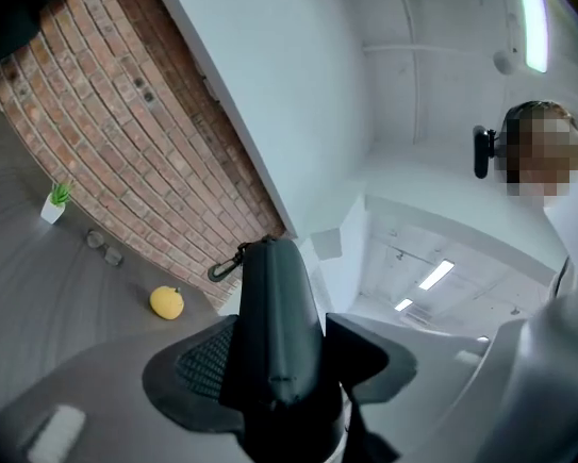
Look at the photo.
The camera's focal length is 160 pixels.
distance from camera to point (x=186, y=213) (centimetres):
64
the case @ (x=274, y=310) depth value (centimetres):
8
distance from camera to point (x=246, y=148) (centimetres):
69
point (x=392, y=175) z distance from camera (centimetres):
140
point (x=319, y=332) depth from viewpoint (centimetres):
8
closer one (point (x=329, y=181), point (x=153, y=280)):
point (x=153, y=280)
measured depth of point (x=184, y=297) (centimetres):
55
